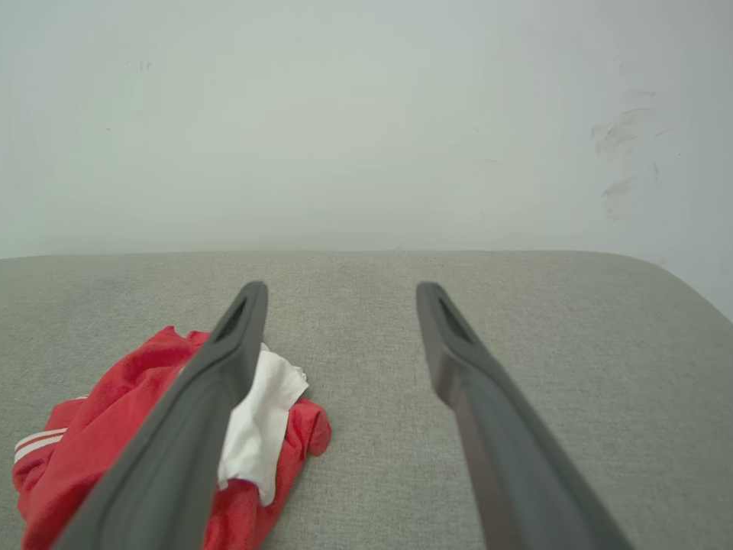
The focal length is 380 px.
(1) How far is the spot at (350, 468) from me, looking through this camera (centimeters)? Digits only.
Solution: 24.6
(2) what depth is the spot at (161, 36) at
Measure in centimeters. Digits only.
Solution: 53.2
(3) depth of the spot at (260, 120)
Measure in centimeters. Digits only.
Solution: 58.9
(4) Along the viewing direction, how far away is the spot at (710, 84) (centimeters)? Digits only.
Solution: 53.3
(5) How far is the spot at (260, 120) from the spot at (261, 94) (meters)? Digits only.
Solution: 0.039
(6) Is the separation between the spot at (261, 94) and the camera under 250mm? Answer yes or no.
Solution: No
